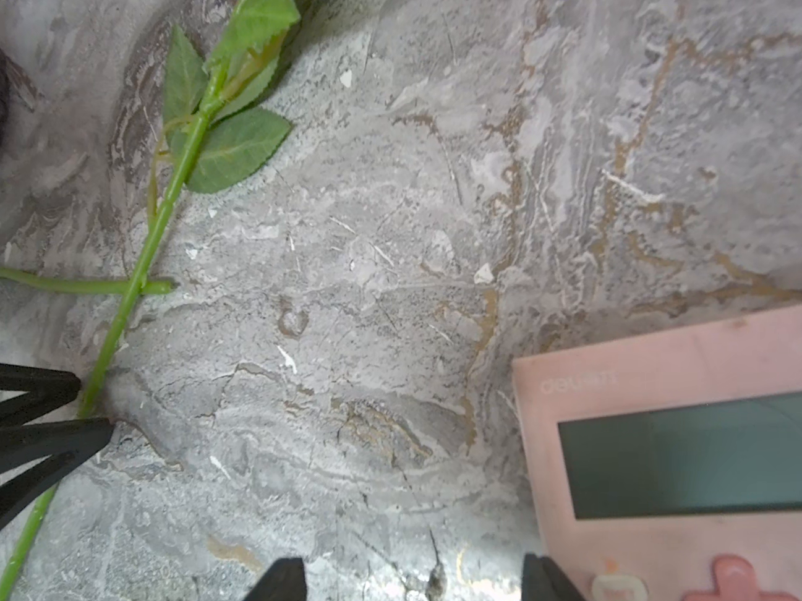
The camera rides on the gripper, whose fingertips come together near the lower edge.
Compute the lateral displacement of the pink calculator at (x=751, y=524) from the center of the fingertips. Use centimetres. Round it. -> 7 centimetres to the right
